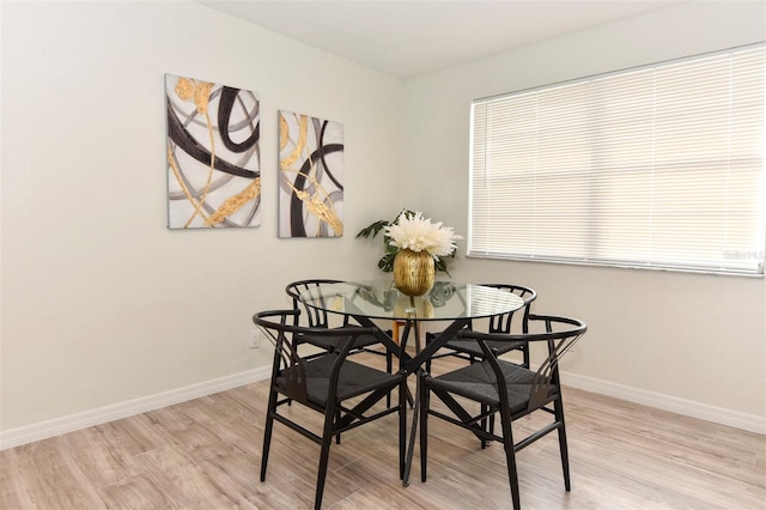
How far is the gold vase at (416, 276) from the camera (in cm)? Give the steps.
Endpoints: (411, 250), (411, 297)
True span ≈ 25.2 cm
Span in pixels = 297 − 250 = 47 px
Focal length ≈ 470 px
Depth = focal length × true span ÷ span in pixels = 470 × 25.2 ÷ 47 = 252.0 cm
